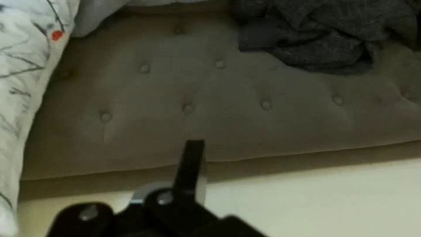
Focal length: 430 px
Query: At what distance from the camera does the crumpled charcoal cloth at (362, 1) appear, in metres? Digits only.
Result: 0.854
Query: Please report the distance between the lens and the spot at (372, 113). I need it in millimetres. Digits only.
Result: 923
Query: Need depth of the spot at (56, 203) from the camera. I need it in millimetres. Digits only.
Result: 903
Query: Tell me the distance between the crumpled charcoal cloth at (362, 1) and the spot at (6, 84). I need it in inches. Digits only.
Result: 26.7
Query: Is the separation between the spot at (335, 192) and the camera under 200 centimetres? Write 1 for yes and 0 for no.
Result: 1
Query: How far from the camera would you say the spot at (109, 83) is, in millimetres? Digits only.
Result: 902
